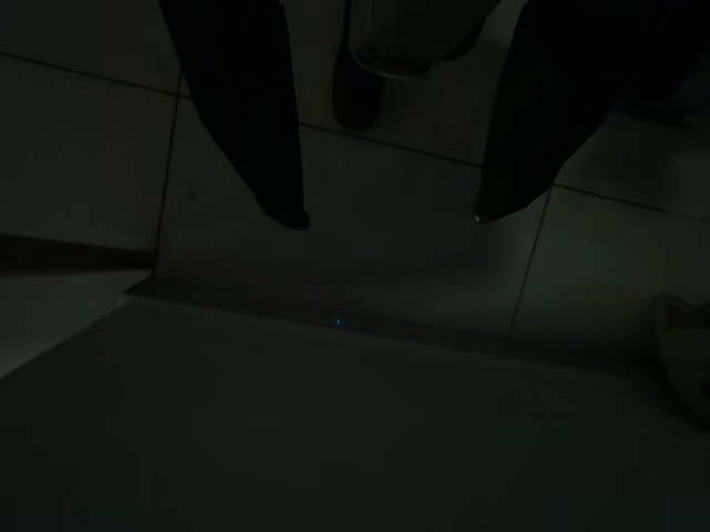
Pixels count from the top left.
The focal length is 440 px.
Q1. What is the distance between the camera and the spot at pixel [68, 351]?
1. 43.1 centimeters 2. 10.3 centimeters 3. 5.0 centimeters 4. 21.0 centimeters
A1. 1.

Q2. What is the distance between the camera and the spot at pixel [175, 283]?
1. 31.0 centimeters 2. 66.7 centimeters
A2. 2.

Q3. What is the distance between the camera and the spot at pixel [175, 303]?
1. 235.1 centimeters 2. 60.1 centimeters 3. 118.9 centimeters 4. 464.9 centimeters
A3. 2.

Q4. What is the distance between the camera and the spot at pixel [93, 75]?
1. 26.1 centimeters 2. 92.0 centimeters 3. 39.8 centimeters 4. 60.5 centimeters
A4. 4.

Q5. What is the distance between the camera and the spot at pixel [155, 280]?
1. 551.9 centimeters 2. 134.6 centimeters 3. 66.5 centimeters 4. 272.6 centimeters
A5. 3.

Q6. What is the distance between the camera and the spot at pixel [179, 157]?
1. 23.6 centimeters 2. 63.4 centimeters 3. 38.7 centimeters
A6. 2.

